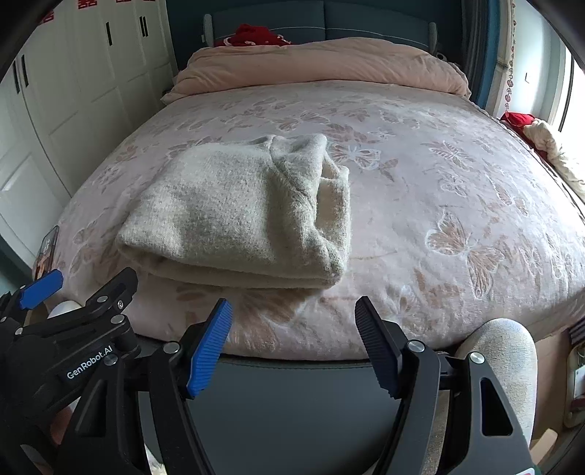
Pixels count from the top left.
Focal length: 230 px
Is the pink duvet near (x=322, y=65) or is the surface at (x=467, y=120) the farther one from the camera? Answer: pink duvet near (x=322, y=65)
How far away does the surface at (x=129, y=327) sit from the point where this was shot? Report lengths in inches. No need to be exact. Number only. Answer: 3
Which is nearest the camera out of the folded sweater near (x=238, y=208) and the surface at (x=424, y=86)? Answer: folded sweater near (x=238, y=208)
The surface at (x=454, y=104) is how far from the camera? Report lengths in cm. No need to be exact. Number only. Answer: 77
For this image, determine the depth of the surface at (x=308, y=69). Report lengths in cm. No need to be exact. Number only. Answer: 81
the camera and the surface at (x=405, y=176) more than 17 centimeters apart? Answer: yes
